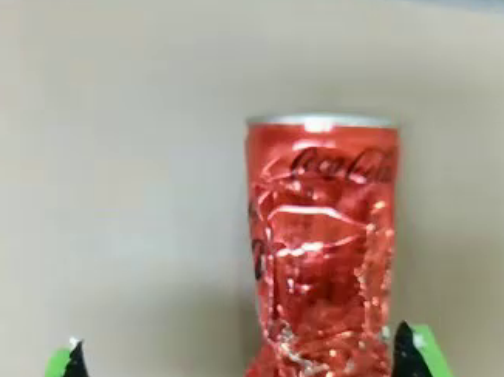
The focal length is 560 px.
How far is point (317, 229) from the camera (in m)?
0.162
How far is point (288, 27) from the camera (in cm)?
20.5
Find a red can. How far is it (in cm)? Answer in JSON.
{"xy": [322, 170], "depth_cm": 16.0}
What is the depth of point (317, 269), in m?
0.164
